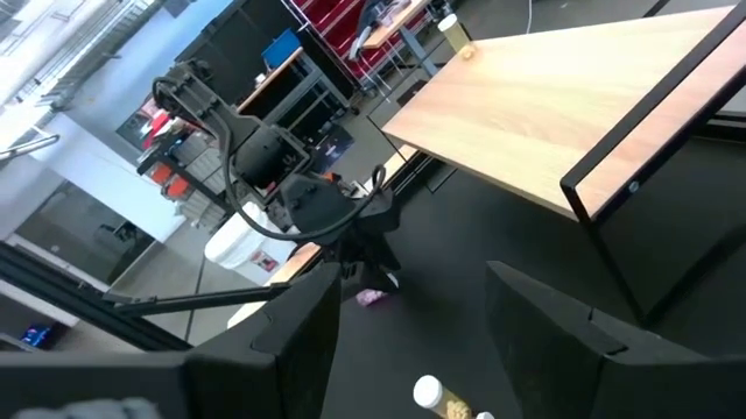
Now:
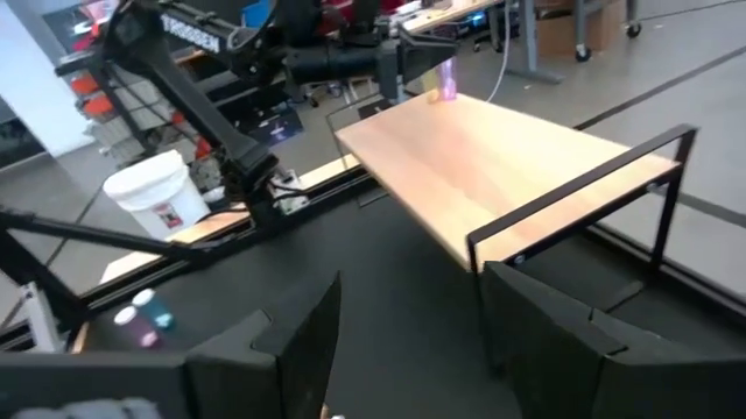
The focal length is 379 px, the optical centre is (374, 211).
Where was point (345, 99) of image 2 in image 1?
[381, 95]
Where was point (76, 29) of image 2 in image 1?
[143, 131]
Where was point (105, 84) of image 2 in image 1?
[177, 166]
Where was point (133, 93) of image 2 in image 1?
[200, 165]
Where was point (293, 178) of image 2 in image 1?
[358, 188]
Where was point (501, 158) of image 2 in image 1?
[566, 85]
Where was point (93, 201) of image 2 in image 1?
[203, 270]
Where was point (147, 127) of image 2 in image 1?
[221, 190]
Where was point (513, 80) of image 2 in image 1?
[545, 6]
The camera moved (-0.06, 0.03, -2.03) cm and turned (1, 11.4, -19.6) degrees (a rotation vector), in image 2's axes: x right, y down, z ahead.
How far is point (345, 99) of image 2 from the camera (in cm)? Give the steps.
Match in image 1: (381, 95)
Lens distortion: small
Corrected for the turn = (381, 95) rotated by (-1, -11.4, 19.6) degrees = (344, 98)
Shift in x = 344 − 345 = -1 px, too small to triangulate
Estimated depth ≈ 380.3 cm
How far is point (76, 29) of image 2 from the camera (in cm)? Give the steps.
Match in image 1: (143, 131)
Lens distortion: small
Corrected for the turn = (143, 131) rotated by (-1, -11.4, 19.6) degrees = (75, 29)
Shift in x = 75 − 76 = -1 px, too small to triangulate
Estimated depth ≈ 414.3 cm
